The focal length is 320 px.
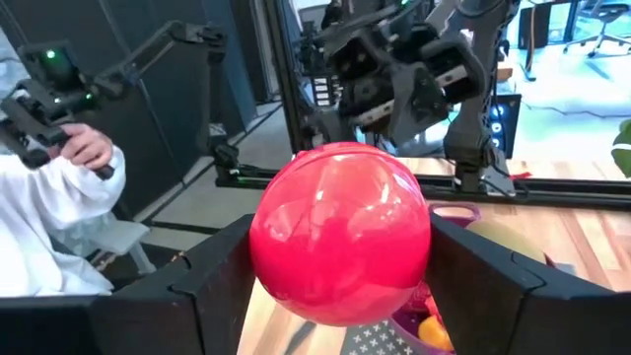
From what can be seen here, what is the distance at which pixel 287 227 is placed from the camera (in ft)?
0.273

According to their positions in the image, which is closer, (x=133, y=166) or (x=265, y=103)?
(x=133, y=166)

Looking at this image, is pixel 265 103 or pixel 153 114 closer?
pixel 153 114

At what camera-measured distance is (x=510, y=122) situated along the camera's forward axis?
2146mm

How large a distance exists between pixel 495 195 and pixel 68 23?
2.412 meters

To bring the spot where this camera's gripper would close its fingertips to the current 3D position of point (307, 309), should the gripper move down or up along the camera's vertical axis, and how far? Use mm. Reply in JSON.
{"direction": "down", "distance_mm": 18}

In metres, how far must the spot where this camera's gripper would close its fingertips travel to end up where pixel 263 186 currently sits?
0.762

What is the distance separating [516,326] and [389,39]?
28.7cm

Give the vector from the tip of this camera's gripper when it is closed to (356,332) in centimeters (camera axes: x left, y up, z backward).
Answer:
(-3.2, -13.7, -20.7)

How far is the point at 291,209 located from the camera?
84mm

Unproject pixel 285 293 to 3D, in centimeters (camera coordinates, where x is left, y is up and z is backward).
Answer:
(0.8, -3.2, -8.7)

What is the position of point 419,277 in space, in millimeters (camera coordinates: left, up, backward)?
(-30, -29, -90)

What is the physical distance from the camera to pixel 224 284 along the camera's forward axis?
7.5 centimetres

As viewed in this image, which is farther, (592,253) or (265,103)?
(265,103)

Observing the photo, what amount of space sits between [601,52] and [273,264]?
5.039m

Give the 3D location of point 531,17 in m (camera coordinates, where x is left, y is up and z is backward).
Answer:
(-2.461, 1.781, -3.584)

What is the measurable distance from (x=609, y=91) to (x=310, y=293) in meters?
3.992

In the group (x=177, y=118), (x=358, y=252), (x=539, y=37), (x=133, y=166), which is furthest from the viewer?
(x=539, y=37)

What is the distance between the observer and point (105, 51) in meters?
2.105

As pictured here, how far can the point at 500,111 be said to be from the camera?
2.127 m

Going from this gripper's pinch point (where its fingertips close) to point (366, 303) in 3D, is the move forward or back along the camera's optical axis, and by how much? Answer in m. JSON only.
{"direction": "back", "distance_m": 0.025}

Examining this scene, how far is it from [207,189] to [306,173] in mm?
2742

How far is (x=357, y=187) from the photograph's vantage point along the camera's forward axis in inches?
3.33

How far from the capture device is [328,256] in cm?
8.1

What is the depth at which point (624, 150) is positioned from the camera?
48.9 cm

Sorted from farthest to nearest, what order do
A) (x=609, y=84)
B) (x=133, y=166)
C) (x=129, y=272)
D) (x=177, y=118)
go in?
(x=609, y=84) > (x=177, y=118) > (x=133, y=166) > (x=129, y=272)

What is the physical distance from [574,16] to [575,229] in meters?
4.514
